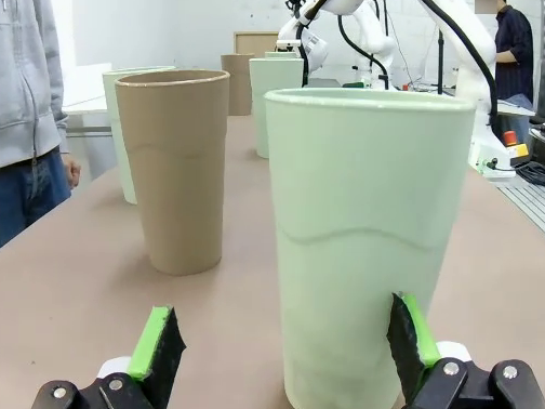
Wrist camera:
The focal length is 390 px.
(1) Estimate the distance from the camera to the point at column 62, row 397. Report lengths in m. Just the number.
Solution: 0.08
(2) Farther one, the point at column 413, row 39 or the point at column 455, row 281?
Solution: point at column 413, row 39
(3) Depth reading at the point at column 218, row 289 (m)? Just the number.
Solution: 0.30
(4) Measure the straight-line distance from the point at column 529, row 102 to the point at column 327, row 0. Report lengths in m. Just the number.
Solution: 1.92
(5) What's the z-distance of the point at column 327, row 0 from the camera (m)? Just the number.
Solution: 1.04
(6) Determine whether the point at column 202, row 256 is positioned farther from the camera than the point at column 529, row 102.
Solution: No.
